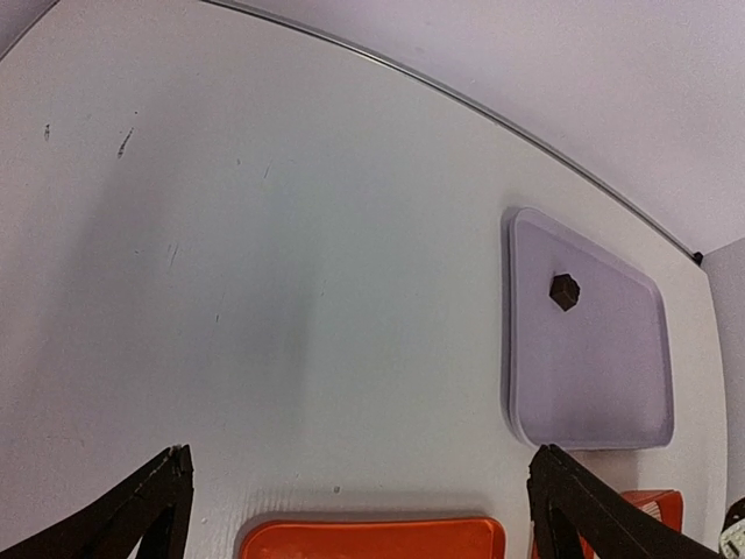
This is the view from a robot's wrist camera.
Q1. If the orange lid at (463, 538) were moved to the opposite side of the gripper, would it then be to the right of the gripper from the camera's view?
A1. No

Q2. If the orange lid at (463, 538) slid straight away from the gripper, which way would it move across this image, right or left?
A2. Right

